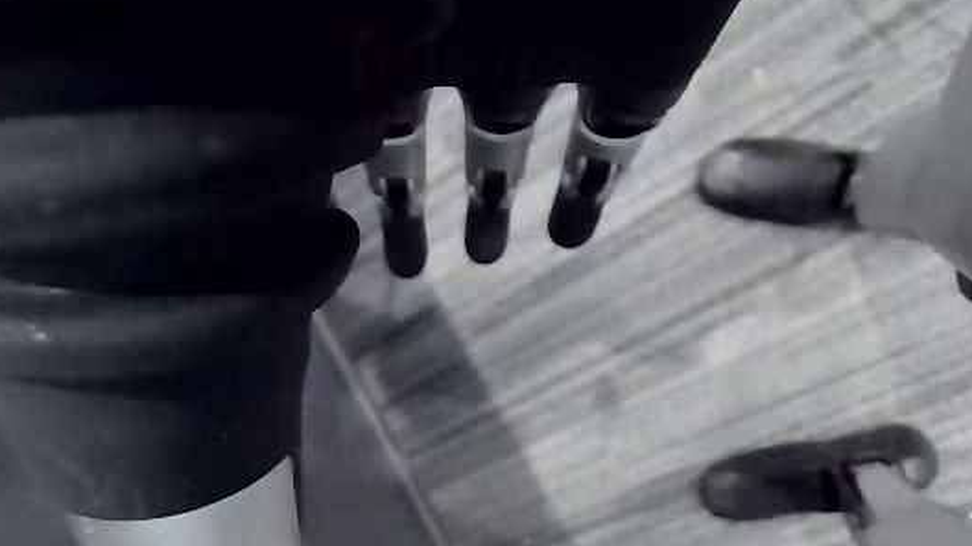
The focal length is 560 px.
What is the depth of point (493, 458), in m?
0.619
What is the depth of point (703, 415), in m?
0.543
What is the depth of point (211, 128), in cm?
4.2
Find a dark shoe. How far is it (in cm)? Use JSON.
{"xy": [775, 181], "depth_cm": 46.8}
